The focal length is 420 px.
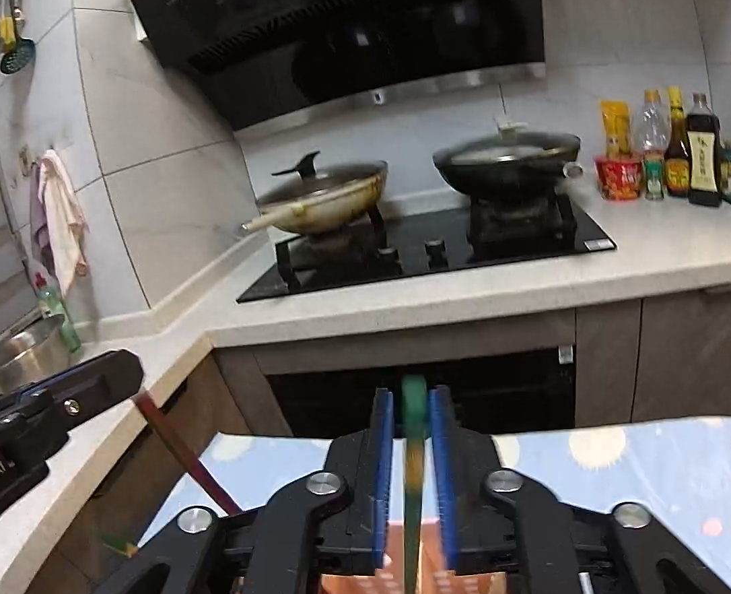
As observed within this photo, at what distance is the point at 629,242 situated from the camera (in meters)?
0.643

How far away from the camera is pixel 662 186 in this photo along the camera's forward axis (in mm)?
811

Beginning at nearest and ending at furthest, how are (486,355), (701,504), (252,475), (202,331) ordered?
(701,504)
(252,475)
(486,355)
(202,331)

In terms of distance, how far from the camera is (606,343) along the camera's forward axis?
614 mm

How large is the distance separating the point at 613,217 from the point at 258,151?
39.40 inches

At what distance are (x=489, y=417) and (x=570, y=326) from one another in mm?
237

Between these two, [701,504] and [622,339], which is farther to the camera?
[622,339]

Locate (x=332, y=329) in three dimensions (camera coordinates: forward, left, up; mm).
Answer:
(701, 55, -55)

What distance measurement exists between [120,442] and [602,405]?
82.8 centimetres

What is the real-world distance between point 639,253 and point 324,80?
845mm

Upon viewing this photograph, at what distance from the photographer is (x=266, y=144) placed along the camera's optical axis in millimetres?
1187

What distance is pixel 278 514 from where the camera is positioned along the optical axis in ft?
0.225

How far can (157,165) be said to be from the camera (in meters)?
0.854

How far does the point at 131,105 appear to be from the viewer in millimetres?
763

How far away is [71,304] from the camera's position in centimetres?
87.9

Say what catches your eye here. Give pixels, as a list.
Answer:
- green-handled utensil (412,485)

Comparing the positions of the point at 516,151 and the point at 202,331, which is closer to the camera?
the point at 516,151

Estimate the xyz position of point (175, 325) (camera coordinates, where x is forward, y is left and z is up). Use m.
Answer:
(0.842, 0.415, -0.061)
